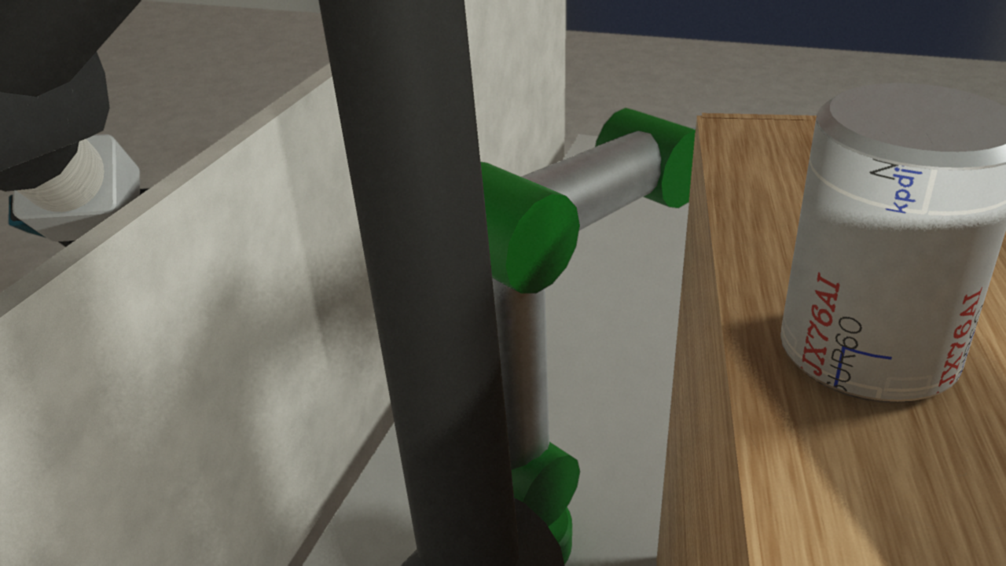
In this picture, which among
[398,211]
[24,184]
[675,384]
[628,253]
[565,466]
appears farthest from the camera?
[628,253]

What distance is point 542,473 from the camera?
2.565 ft

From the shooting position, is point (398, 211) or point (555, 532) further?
point (555, 532)

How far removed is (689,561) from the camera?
51.9 cm

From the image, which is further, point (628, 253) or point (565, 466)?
point (628, 253)

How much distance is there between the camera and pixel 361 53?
0.464 metres

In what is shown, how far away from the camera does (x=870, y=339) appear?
13.79 inches

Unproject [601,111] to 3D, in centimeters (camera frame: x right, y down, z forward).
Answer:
(43.3, -75.4, 400.1)

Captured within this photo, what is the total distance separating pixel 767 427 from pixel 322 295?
60.9cm

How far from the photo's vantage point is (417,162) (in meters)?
0.493

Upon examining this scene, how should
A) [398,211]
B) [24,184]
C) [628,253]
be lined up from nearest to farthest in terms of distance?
[398,211] < [24,184] < [628,253]

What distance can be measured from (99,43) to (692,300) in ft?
1.236

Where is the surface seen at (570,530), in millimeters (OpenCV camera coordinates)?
(64, 233, 857)

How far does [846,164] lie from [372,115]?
0.251 metres

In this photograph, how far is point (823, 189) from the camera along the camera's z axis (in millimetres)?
342

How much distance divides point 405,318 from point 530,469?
287mm

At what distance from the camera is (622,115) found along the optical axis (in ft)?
2.918

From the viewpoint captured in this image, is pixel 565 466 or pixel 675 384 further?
pixel 565 466

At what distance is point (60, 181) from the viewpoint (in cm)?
59.1

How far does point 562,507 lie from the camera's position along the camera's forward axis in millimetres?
829

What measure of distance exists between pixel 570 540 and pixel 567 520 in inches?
0.74

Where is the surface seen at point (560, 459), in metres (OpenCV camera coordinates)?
(0.050, 0.154, 0.794)

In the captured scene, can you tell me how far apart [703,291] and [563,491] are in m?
0.359
